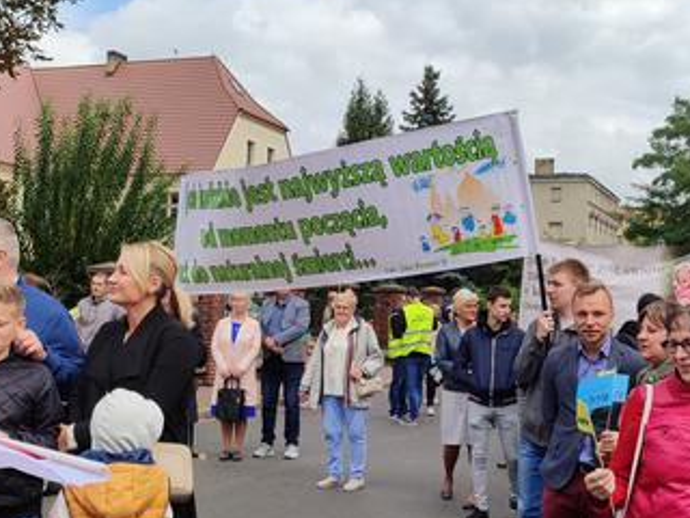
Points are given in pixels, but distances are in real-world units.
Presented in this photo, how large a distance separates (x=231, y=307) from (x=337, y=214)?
4.88 m

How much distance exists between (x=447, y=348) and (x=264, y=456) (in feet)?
10.1

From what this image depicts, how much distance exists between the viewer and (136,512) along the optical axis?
3.26 meters

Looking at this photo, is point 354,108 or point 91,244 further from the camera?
point 354,108

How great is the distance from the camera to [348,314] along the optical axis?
404 inches

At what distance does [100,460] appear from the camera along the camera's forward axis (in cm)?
343

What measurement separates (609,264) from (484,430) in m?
2.33

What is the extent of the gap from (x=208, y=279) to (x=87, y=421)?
12.5ft

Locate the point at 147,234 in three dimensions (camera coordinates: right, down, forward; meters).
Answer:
(-4.58, -0.57, 24.93)

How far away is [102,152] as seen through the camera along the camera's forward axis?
78.4 feet

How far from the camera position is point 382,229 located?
639 centimetres

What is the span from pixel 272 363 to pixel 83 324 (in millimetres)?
2360

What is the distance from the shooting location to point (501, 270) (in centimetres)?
4672

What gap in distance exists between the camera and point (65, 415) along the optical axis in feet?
13.8

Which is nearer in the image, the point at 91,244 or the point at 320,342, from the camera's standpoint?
the point at 320,342

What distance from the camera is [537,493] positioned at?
5.86 meters

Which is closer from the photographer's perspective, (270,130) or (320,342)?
(320,342)

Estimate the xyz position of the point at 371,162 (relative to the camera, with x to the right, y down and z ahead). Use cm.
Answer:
(16, -57, 638)

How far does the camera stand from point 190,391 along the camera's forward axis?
3840 mm

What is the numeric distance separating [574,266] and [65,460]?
3091mm

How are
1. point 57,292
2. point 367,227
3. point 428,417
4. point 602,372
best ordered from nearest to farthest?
point 602,372 → point 367,227 → point 428,417 → point 57,292

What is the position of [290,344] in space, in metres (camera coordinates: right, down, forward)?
(-0.61, 0.95, 12.00)

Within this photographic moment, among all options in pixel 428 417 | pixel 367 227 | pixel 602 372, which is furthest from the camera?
pixel 428 417
